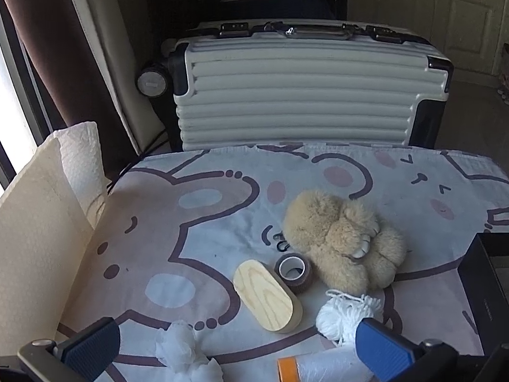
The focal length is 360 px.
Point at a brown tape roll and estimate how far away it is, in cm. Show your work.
Pixel: (293, 269)
Endpoints: (281, 256), (310, 285)
Size in the image = sqrt((310 - 281)^2 + (285 - 256)^2) = 41 px
Actual size ≈ 4.7 cm
Distance = focal length * actual size / size in the image = 360 * 4.7 / 41 = 41.3 cm
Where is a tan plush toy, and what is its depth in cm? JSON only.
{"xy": [344, 242], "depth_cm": 37.4}
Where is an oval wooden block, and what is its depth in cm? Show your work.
Pixel: (267, 297)
Endpoints: (249, 310), (284, 283)
Size in the image = sqrt((284 - 249)^2 + (310 - 283)^2) = 44 px
Actual size ≈ 4.8 cm
Distance = focal length * actual size / size in the image = 360 * 4.8 / 44 = 39.3 cm
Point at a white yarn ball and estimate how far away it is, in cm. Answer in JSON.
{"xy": [344, 312], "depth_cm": 34.0}
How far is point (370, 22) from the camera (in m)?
1.110
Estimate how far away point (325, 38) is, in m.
0.502
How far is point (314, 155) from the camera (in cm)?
57.2
